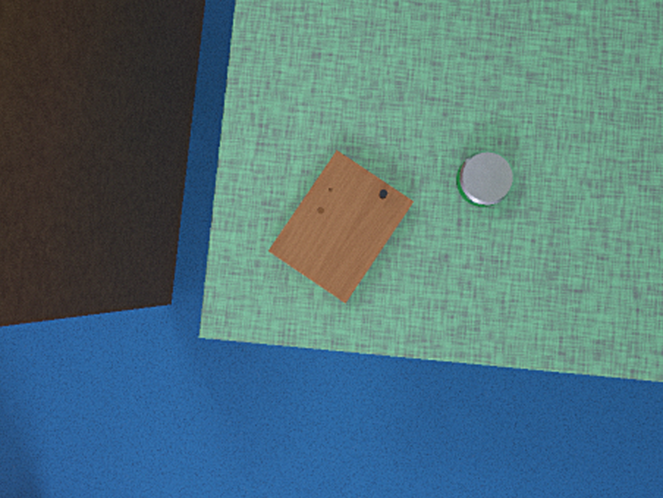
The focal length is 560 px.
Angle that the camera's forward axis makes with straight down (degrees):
4
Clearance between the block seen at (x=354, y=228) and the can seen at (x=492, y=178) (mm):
76
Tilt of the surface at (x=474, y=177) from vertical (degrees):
90
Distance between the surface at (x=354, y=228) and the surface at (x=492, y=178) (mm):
226
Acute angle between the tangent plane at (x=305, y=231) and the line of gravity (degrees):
90
